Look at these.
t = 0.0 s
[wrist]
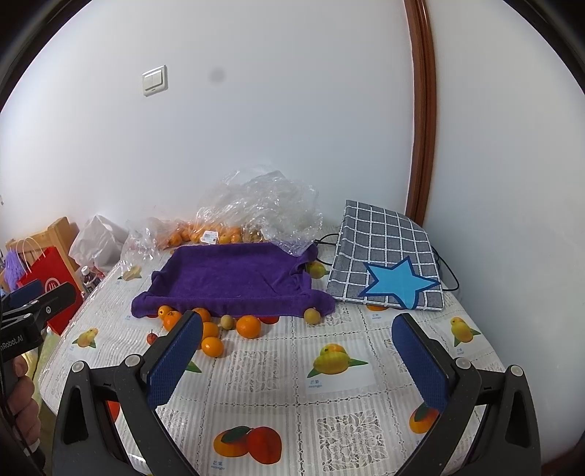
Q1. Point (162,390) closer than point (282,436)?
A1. Yes

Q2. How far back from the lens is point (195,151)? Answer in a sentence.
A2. I'd estimate 59.0 cm.

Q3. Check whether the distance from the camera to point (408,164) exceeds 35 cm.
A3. Yes

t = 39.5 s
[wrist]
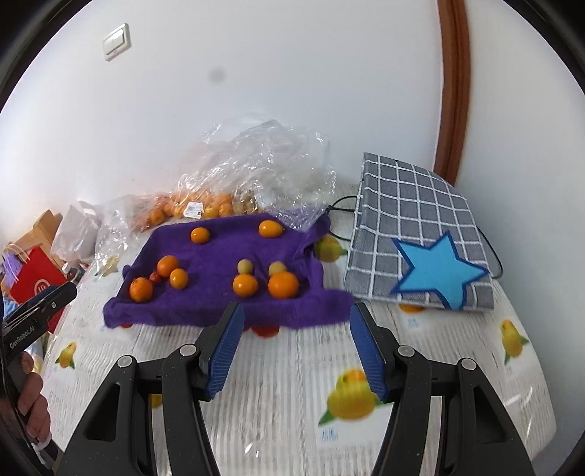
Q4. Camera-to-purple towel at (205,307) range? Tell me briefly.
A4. 25.9 cm from the camera.

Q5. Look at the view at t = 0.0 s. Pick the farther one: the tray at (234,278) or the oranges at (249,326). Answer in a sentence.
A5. That would be the tray.

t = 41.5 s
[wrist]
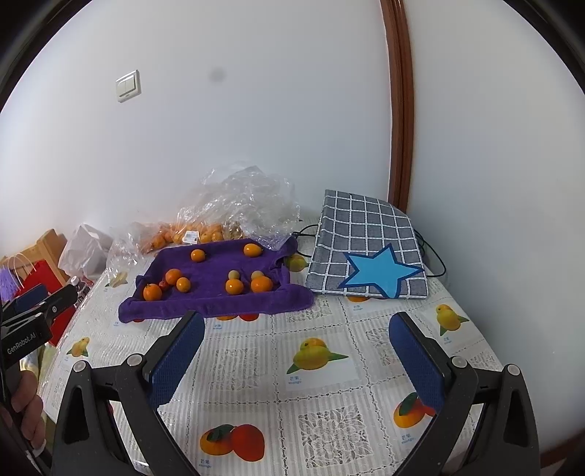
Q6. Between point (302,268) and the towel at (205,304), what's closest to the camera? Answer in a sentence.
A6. The closer one is the towel at (205,304).

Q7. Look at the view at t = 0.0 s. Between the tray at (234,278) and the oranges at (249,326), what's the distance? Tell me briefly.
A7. Best guess: 16.3 cm.

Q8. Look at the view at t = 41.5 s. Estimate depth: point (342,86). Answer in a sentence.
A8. Its depth is about 51.0 cm.

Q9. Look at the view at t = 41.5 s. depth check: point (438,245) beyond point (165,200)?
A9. No

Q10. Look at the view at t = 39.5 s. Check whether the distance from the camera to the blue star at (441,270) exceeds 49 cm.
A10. No

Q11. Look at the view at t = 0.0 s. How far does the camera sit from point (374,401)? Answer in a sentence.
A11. The depth is 23.4 cm.

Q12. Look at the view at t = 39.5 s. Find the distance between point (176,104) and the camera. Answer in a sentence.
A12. The camera is 40.0 cm from point (176,104).

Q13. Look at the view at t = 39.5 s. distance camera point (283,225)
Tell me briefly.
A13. Looks like 40.4 cm.

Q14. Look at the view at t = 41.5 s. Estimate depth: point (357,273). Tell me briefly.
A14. 42.5 cm or so.

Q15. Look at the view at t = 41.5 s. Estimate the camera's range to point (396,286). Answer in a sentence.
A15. Its depth is about 37.8 cm.

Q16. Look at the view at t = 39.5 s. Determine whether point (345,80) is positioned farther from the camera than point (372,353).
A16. Yes

